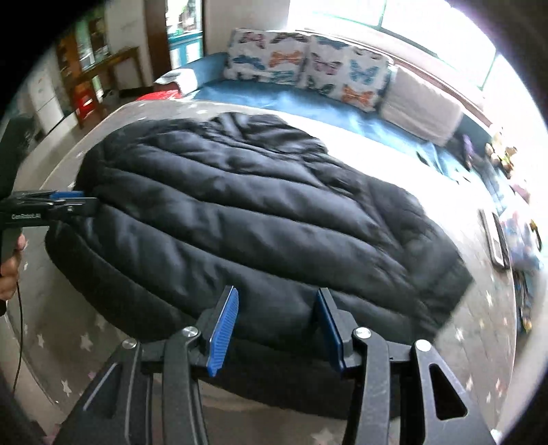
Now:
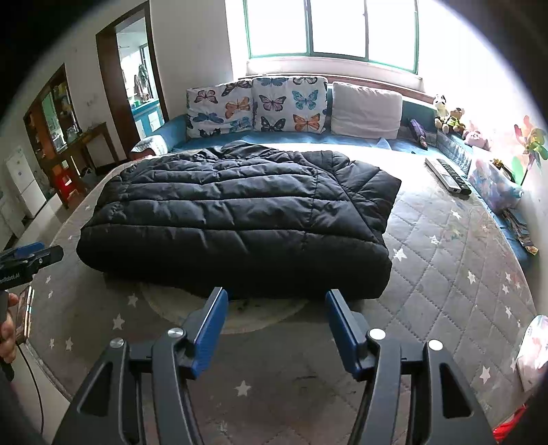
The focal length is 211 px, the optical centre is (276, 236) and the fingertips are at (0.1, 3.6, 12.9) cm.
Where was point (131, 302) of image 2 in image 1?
[98, 323]
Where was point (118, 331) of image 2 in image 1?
[85, 351]
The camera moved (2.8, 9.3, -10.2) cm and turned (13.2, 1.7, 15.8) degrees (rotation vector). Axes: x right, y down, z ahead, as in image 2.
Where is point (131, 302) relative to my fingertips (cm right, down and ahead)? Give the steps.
In image 1: (98, 323)
Lens distortion: too large to triangulate
Depth ≈ 22.9 cm
Right of the camera ≈ -19.9 cm
Down from the camera ≈ 9.0 cm
Offset = (right, down, depth) - fingertips = (-19.9, 9.0, 22.9) - (0.1, 3.6, 12.9) = (-20.0, 5.4, 10.0) cm
Between the fingers? no
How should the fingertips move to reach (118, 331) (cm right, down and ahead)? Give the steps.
In image 1: (85, 351)
Lens distortion: too large to triangulate
Depth ≈ 19.8 cm
Right of the camera ≈ -20.8 cm
Down from the camera ≈ 12.6 cm
Offset = (right, down, depth) - fingertips = (-20.8, 12.6, 19.8) - (0.1, 3.6, 12.9) = (-20.9, 9.0, 6.9) cm
Between the fingers? no
